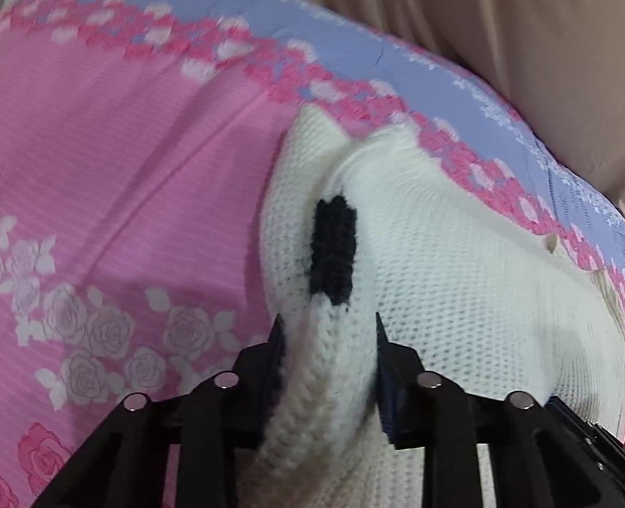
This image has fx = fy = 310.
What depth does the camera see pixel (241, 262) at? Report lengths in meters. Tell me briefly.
Depth: 0.156 m.

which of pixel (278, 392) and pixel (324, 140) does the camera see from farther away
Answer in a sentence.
Pixel (324, 140) is more distant.

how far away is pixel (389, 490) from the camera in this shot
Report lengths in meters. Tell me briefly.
0.090 m or so.

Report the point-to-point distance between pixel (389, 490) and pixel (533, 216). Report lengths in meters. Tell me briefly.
Straight line: 0.365 m.

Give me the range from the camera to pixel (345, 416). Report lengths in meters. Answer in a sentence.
Its depth is about 0.084 m.

